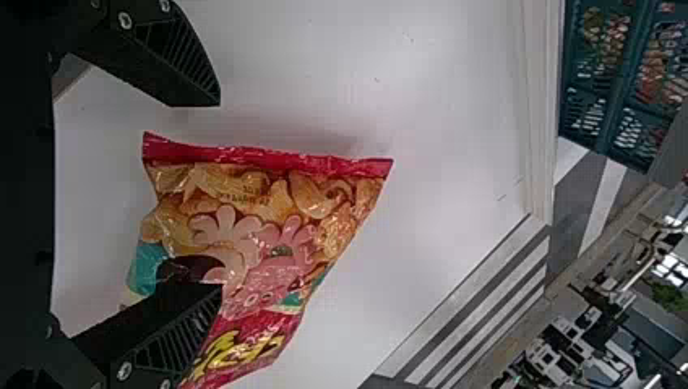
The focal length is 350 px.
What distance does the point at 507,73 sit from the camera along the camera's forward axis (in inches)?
13.78

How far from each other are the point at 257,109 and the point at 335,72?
0.193ft

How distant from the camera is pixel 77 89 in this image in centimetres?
17.1

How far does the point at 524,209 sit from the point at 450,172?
0.297m

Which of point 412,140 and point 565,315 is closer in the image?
point 412,140

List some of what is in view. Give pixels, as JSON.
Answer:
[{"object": "red bag", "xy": [268, 219]}]

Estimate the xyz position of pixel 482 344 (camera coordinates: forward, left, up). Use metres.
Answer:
(5.071, -1.927, -2.197)

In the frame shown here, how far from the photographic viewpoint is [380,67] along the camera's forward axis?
258mm

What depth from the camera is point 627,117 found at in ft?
1.277

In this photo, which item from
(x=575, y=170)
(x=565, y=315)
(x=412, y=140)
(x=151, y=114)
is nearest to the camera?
(x=151, y=114)

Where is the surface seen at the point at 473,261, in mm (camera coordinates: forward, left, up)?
(603, -211, -118)

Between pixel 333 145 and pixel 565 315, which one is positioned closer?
pixel 333 145

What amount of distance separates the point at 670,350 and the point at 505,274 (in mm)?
12434

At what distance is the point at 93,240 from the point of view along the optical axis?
0.217 meters

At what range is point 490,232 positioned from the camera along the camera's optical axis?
576 mm

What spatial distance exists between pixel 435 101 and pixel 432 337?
3555mm

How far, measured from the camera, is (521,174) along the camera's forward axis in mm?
514

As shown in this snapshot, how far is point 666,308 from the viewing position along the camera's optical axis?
38.556 ft
